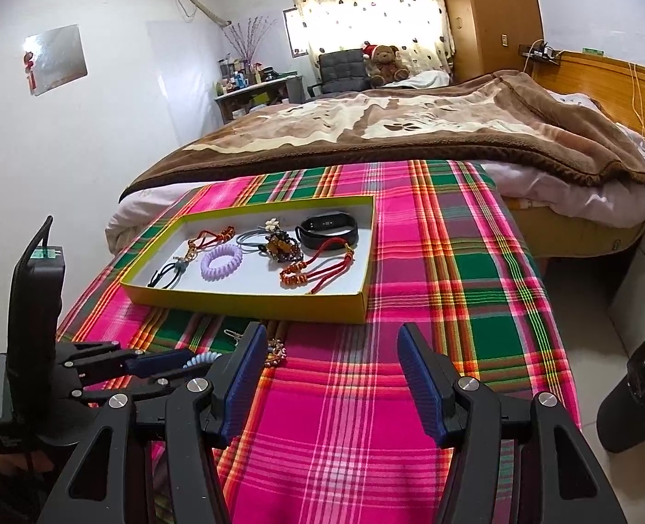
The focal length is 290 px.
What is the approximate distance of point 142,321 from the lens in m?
0.261

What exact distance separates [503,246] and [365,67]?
247.1 centimetres

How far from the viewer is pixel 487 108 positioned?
1.017m

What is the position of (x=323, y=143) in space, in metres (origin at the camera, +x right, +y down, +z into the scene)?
(0.002, -0.333, 0.756)

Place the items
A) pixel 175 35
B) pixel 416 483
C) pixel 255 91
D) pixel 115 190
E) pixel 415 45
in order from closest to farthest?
pixel 416 483
pixel 115 190
pixel 175 35
pixel 415 45
pixel 255 91

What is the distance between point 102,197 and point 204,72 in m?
1.547

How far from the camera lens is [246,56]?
2.218 m

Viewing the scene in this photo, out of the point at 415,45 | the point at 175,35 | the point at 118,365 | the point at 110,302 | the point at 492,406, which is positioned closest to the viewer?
the point at 492,406

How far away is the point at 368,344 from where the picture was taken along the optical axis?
19.8cm

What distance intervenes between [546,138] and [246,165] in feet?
2.961

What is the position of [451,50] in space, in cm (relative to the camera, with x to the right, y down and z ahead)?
(111.4, -185.4, 178.3)

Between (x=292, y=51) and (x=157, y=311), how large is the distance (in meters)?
2.815

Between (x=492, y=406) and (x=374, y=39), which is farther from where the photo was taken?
(x=374, y=39)

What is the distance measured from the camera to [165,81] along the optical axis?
155.3 cm

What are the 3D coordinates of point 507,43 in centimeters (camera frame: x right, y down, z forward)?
(122.5, -146.1, 116.3)

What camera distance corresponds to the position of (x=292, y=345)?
0.210m

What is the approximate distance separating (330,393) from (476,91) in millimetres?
1745

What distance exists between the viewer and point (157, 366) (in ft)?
0.587

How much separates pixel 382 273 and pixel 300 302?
85 mm

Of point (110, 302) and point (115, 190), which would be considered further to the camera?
point (115, 190)

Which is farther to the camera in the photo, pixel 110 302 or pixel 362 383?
pixel 110 302

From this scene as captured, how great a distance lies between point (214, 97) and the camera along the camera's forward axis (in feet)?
7.076

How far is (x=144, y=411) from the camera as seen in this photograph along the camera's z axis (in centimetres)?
6.5
